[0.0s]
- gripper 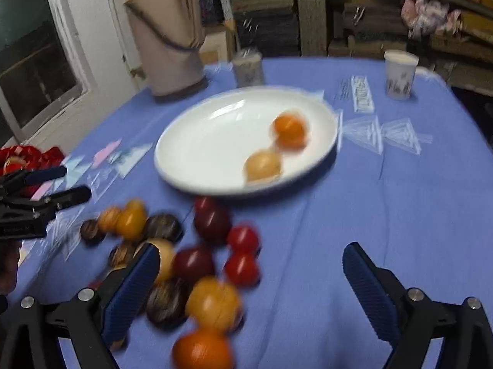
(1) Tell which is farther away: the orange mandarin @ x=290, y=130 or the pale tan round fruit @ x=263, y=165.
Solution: the orange mandarin
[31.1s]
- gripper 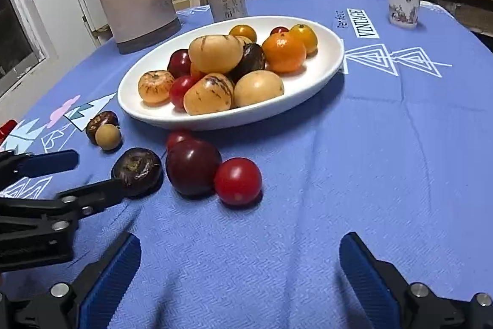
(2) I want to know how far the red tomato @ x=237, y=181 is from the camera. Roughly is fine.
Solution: 159 mm
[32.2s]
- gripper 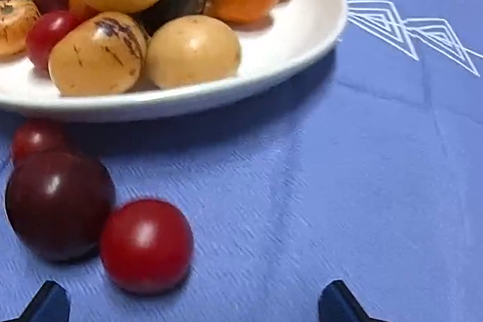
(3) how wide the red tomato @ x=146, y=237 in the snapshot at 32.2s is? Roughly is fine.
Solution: 30 mm
